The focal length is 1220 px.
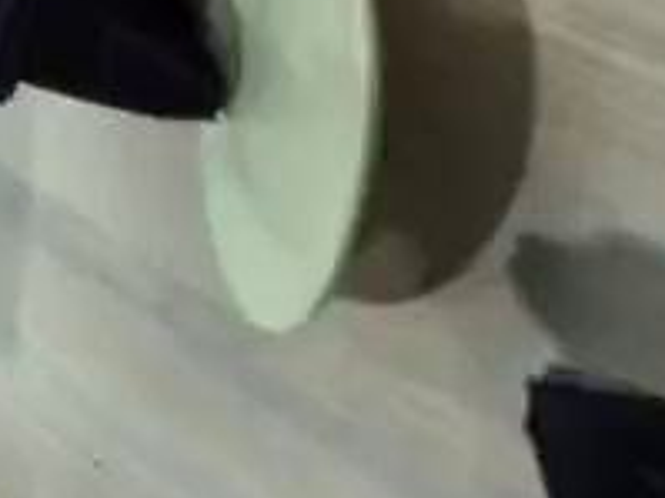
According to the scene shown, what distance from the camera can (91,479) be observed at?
17.22 inches

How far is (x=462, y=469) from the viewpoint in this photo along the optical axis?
31.7 cm

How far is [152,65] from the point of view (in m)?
0.314

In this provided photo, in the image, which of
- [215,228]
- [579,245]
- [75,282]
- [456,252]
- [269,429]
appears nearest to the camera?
[579,245]

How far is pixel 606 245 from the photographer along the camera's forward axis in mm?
277

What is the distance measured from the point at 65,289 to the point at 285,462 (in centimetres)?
11.3

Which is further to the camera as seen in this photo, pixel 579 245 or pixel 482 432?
pixel 482 432

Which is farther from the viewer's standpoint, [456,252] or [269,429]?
[269,429]

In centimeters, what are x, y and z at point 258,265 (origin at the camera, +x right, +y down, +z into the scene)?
(-1.9, 0.4, 31.7)

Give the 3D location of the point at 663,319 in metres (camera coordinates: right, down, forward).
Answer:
(0.071, 0.016, 0.271)

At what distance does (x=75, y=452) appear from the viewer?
44.3 centimetres

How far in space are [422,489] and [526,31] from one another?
0.124m

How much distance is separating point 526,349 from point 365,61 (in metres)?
0.082

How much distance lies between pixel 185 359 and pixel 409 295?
0.098m

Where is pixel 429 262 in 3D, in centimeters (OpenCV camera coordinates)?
(2.4, 0.4, 31.2)

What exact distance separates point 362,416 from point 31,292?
16.1 cm

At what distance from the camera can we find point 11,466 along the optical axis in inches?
18.74

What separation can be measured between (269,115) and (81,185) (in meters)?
0.115

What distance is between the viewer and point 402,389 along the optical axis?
0.326 meters

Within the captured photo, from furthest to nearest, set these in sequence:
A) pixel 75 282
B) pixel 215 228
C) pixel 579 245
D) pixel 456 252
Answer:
pixel 75 282 > pixel 215 228 > pixel 456 252 > pixel 579 245

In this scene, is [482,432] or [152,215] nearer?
[482,432]

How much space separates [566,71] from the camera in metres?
0.276

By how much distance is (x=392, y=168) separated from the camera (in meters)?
0.315
